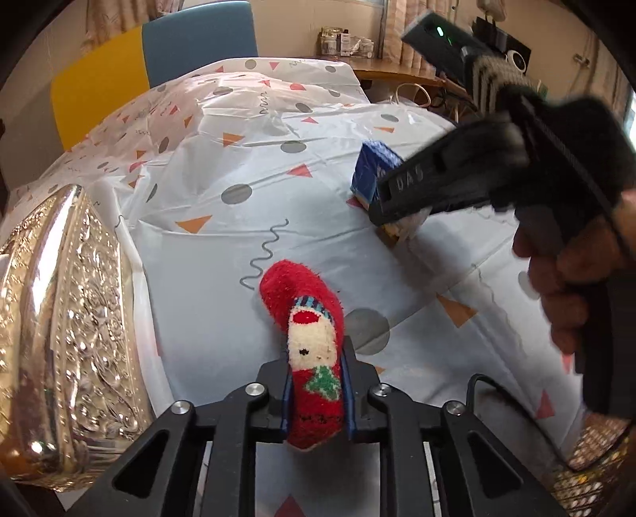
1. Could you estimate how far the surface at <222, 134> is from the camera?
~25.1 centimetres
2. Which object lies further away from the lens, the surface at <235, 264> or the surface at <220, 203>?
the surface at <220, 203>
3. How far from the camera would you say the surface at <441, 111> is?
~117.6 centimetres
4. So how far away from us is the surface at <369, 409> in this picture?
~6.9 centimetres
